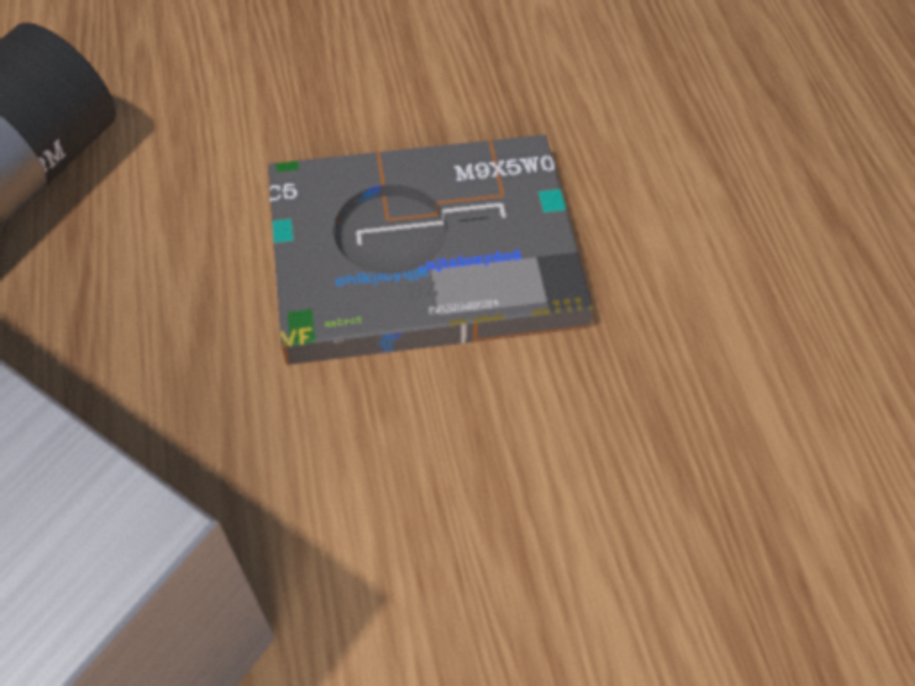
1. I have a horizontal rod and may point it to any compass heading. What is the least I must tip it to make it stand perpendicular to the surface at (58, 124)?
19°.
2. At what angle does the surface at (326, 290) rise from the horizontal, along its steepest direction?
0°.
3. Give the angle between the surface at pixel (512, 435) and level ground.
0°.
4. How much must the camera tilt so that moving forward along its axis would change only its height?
32°.
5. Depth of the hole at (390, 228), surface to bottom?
5 millimetres.
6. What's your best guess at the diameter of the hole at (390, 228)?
28 millimetres.
